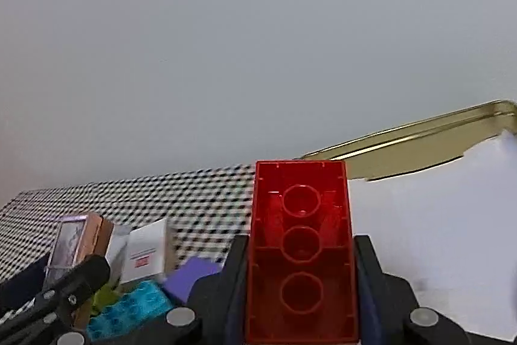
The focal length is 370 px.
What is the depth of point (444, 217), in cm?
25.3
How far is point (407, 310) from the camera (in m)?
0.080
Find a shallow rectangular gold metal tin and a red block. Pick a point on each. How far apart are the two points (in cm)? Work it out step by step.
Shallow rectangular gold metal tin: at (369, 163), depth ~ 30.8 cm
Red block: at (302, 294), depth ~ 10.0 cm
Gap in the image plane ~ 6.6 cm
Depth gap = 30.8 - 10.0 = 20.8 cm
Distance = sqrt(gap in the image plane**2 + depth gap**2) = sqrt(6.6**2 + 20.8**2) = 21.8 cm
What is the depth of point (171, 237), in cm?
31.5
